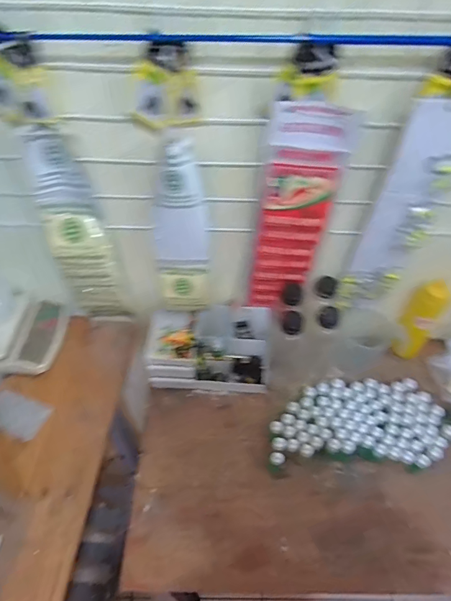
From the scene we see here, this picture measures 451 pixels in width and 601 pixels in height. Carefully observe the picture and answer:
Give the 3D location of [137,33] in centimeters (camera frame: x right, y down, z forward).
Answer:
(-9.9, -29.7, 50.8)

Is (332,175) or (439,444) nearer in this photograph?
(332,175)

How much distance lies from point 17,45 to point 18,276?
49.8cm

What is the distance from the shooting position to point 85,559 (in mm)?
969

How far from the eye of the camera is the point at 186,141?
0.573 m

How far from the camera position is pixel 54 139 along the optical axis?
582 millimetres

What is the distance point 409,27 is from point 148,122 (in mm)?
321

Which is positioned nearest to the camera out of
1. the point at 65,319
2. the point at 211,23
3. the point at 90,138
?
the point at 211,23

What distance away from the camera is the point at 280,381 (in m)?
0.809

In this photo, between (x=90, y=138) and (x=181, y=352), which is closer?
(x=90, y=138)

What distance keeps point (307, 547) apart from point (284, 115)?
64.7 centimetres

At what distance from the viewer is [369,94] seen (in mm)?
555

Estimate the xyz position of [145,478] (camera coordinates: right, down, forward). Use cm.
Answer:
(-14.1, 31.5, 69.1)

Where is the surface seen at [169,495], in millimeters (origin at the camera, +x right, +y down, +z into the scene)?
(-97, 338, 677)

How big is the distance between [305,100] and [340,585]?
695mm

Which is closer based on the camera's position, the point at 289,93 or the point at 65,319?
the point at 289,93

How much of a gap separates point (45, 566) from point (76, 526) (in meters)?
0.061

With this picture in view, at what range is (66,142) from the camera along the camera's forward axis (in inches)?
23.02

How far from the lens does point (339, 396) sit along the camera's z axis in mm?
756

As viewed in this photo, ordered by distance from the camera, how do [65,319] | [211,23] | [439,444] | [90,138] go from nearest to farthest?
[211,23] < [90,138] < [439,444] < [65,319]

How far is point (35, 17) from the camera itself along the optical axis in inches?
19.79

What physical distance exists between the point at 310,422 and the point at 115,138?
0.550 m

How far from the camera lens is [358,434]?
0.705 meters
